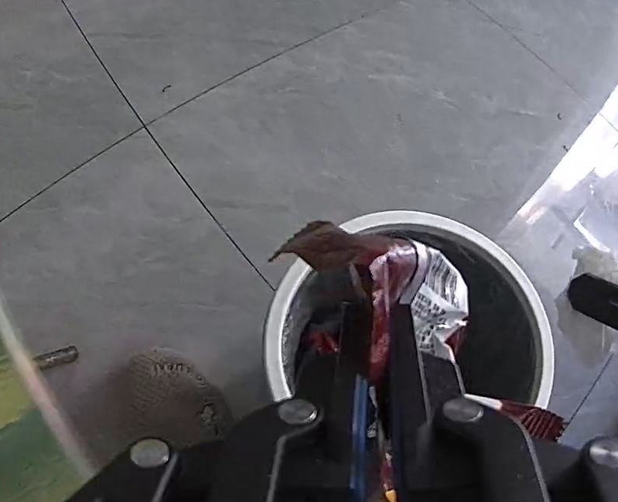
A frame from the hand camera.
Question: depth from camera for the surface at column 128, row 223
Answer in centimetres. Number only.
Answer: 66.4

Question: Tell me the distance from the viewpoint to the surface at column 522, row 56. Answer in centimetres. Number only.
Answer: 93.3

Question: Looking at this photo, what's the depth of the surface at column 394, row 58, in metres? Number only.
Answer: 0.867

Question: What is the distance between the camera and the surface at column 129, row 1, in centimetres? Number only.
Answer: 85.4

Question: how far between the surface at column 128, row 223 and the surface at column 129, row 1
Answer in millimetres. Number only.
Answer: 525

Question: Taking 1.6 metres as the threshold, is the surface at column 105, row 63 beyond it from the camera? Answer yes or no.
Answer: no

